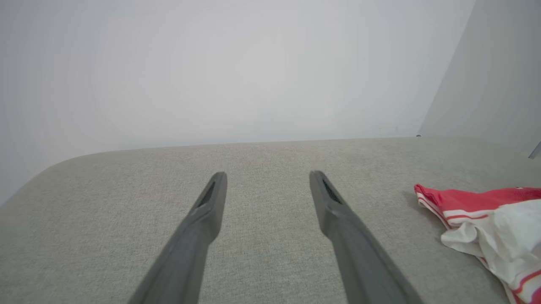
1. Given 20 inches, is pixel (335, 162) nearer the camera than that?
Yes.
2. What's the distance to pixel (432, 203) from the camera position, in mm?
259 millimetres.
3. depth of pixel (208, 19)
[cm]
42.7 centimetres.
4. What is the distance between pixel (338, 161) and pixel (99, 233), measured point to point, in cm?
35.1 centimetres.
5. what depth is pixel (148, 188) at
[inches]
11.8 inches.
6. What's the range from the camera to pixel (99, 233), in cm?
23.1 centimetres.
